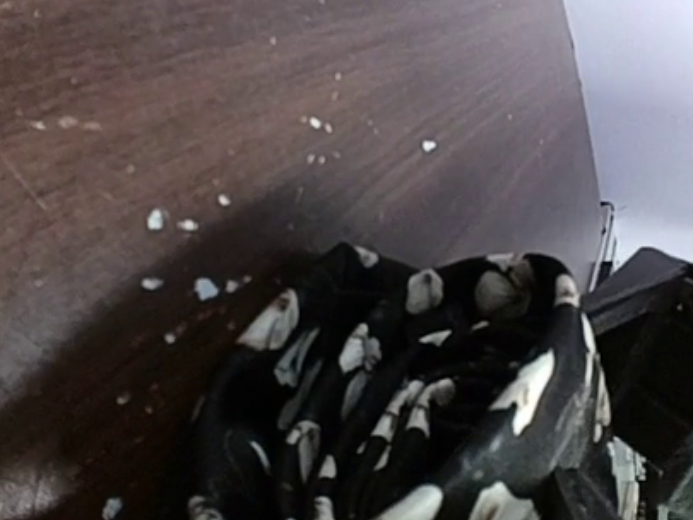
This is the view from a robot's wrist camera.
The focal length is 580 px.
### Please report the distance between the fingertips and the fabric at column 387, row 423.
Something like 1.7 centimeters.

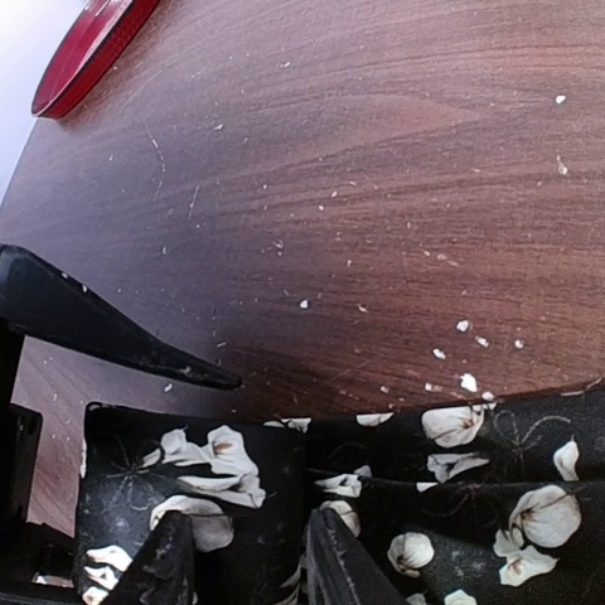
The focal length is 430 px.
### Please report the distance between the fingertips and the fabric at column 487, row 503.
Something like 5.6 centimeters.

